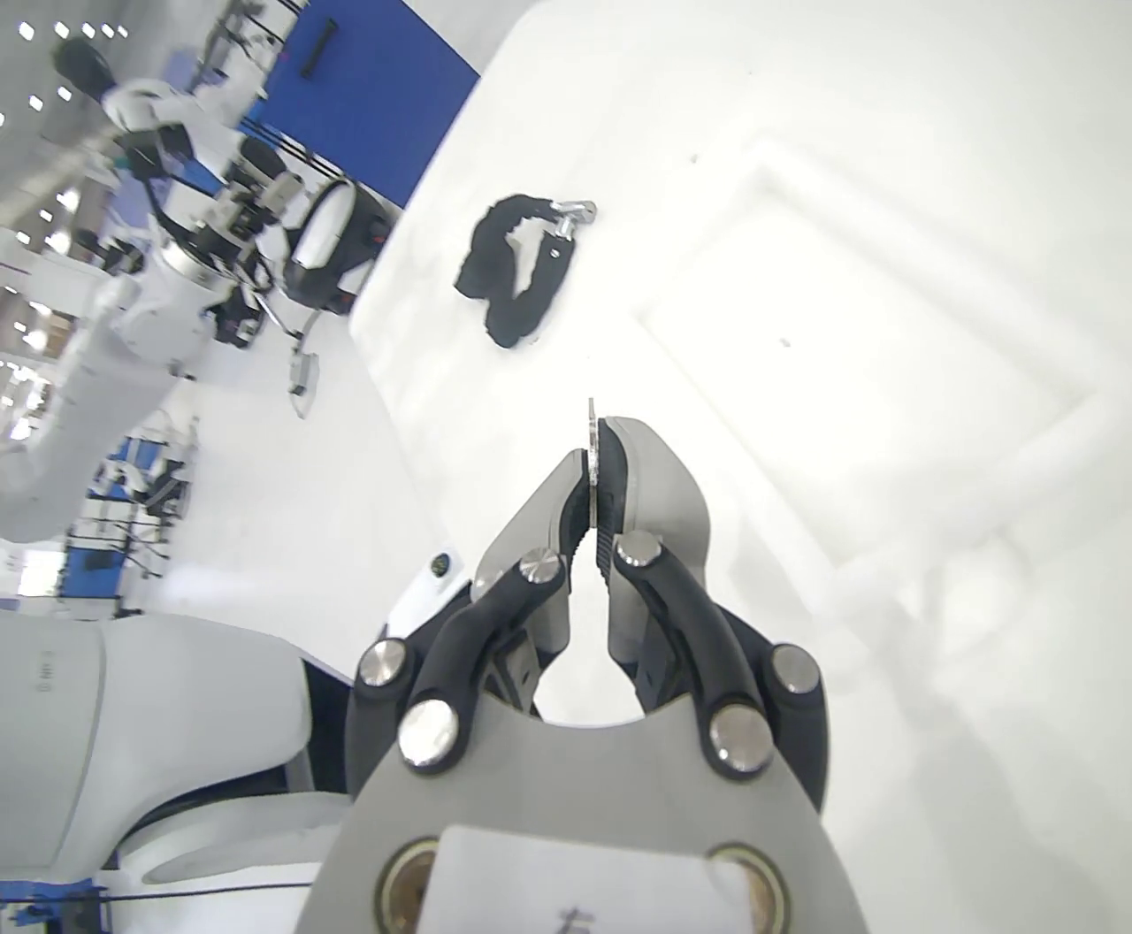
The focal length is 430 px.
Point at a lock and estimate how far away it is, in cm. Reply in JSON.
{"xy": [515, 266], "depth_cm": 45.7}
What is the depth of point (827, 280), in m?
0.248
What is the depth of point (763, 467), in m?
0.251
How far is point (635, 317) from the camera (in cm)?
33.8
